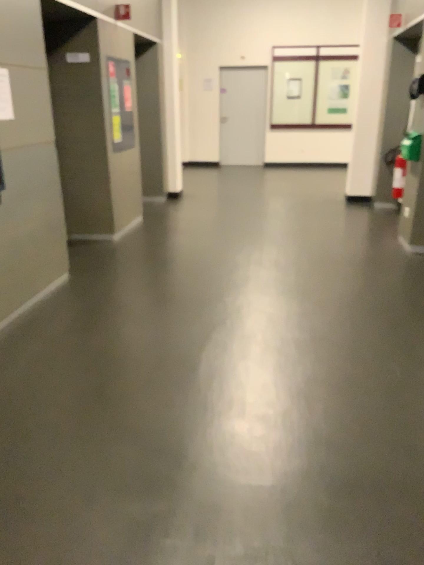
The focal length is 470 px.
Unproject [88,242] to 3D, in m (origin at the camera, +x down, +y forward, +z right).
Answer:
(-0.34, 4.86, -1.26)

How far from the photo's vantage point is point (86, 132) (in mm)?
4684

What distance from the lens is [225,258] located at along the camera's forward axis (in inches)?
174

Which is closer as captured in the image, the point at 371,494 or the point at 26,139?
the point at 371,494

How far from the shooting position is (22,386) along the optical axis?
245cm

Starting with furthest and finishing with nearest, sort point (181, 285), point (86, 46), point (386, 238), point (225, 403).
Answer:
point (386, 238) > point (86, 46) > point (181, 285) > point (225, 403)

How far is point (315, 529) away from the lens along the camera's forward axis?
163 centimetres

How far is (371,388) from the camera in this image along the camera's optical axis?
8.00 ft

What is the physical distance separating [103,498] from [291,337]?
1.56 meters

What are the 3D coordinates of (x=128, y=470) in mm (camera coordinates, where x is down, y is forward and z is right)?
(773, 1892, -331)

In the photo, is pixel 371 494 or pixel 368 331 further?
pixel 368 331

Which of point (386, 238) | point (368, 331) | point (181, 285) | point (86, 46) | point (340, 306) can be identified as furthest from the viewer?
point (386, 238)

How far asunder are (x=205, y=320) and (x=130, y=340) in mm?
540

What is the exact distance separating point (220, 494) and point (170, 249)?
3136 mm

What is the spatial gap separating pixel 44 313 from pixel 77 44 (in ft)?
8.56

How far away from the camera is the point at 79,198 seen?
4836 mm

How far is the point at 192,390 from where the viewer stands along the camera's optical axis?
2.42 metres

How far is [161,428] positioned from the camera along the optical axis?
214 cm

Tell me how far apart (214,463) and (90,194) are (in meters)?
3.51

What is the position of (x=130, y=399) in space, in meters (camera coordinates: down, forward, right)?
(0.61, 2.34, -0.40)

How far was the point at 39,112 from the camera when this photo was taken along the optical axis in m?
3.22

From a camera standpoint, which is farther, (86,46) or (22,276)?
(86,46)

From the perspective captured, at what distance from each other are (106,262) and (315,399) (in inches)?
101
